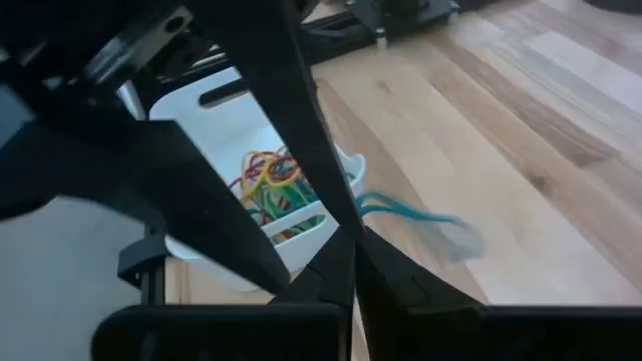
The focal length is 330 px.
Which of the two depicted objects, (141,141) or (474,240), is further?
(474,240)

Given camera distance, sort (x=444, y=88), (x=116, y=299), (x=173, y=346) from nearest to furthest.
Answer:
(x=173, y=346) → (x=116, y=299) → (x=444, y=88)

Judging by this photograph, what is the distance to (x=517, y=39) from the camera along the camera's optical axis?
1.313 feet

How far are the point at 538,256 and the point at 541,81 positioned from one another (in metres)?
0.212

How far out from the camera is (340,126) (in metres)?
0.362

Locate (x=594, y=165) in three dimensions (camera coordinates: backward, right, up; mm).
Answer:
(-272, 229, 14)

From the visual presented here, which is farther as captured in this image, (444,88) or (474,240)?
(444,88)

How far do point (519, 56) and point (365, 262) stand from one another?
0.405 meters

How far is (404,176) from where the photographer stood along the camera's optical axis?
0.992ft

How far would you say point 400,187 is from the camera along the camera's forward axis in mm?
296

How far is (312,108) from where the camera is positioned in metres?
0.081

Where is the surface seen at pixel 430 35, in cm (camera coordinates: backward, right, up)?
(-44.1, 14.7, 20.0)

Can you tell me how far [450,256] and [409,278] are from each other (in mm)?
198

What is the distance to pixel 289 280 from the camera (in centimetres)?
10.9

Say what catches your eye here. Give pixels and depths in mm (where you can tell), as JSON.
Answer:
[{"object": "bin", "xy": [217, 130], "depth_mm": 355}, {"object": "blue-green rubber band", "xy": [402, 209]}, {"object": "desk", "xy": [522, 119], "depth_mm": 318}]

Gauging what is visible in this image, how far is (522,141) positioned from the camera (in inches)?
11.88

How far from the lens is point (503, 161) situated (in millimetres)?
292

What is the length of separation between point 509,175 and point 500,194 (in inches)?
0.88
